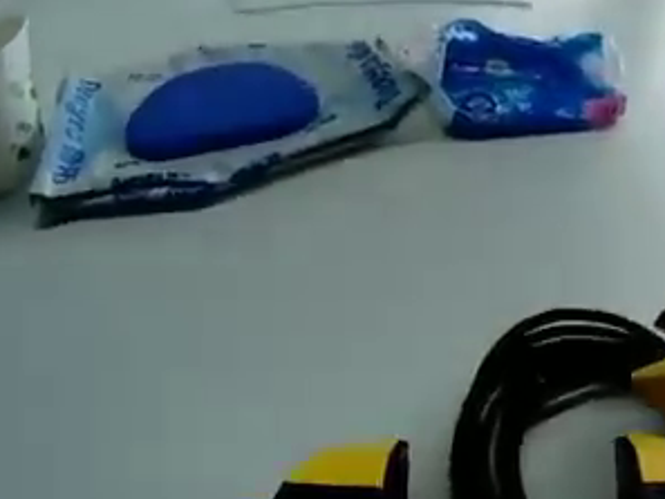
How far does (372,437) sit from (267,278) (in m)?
0.076

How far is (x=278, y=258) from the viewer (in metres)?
0.198

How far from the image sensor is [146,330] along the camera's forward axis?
0.177 meters

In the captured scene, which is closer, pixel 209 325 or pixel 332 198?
pixel 209 325

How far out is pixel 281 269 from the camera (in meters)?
0.194

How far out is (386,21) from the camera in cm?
35.9

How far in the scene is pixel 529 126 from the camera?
0.250m

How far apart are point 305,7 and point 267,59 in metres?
0.126

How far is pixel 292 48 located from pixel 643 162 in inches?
9.48

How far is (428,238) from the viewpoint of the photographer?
0.662 ft

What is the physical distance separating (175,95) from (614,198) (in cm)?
25.4

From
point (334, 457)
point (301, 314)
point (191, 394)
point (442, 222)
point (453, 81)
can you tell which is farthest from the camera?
point (453, 81)

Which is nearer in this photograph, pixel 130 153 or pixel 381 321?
pixel 381 321

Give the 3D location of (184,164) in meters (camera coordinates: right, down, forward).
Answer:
(-0.077, -0.041, 0.231)

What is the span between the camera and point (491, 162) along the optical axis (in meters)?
0.236

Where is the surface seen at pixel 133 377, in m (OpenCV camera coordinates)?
(-0.078, 0.046, 0.164)

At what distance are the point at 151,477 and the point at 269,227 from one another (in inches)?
4.54

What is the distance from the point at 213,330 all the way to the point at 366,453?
0.306ft

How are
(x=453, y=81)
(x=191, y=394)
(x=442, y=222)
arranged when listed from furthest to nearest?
1. (x=453, y=81)
2. (x=442, y=222)
3. (x=191, y=394)

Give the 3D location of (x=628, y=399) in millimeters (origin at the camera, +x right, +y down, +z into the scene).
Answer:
(106, 58, 145)

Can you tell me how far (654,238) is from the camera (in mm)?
198

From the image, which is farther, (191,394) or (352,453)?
(191,394)

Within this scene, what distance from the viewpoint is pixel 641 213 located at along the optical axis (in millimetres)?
210
